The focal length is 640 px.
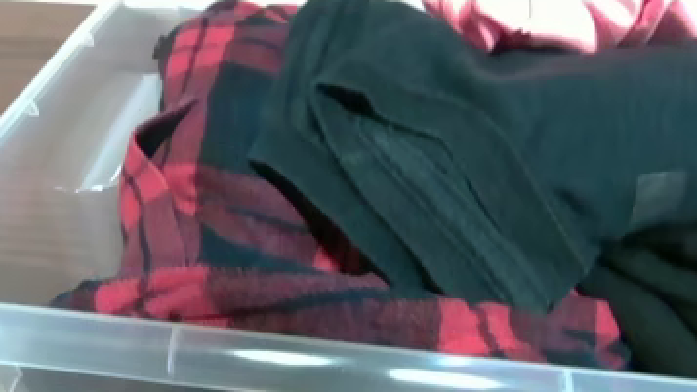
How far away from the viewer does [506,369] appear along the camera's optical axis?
0.130 meters

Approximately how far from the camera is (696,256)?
0.647ft

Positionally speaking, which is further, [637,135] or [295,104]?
[295,104]

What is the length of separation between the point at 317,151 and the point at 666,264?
0.115 m

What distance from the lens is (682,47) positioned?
8.23 inches

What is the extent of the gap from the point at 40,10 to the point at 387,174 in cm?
51.1

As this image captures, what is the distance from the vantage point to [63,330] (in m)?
0.128

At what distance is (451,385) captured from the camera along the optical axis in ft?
0.423

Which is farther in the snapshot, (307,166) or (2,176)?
(307,166)

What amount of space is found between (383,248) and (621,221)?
6.6 cm

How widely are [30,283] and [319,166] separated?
0.315 ft

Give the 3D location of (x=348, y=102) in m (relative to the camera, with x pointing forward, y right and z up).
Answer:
(0.214, -0.001, 0.031)

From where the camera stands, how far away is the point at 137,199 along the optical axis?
215 mm

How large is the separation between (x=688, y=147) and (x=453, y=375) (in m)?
0.103

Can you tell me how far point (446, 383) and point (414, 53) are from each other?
127 mm

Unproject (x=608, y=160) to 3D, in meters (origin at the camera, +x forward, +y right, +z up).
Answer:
(0.181, 0.071, 0.009)

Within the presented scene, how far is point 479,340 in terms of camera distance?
0.141m

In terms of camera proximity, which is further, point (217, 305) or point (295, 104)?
point (295, 104)

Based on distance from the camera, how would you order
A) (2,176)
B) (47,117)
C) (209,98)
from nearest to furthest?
(2,176)
(47,117)
(209,98)

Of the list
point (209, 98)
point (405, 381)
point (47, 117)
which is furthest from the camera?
point (209, 98)

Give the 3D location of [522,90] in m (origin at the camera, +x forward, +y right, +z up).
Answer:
(0.197, 0.052, 0.031)

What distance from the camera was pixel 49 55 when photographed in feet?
1.674

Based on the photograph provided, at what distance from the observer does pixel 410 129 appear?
20.2cm
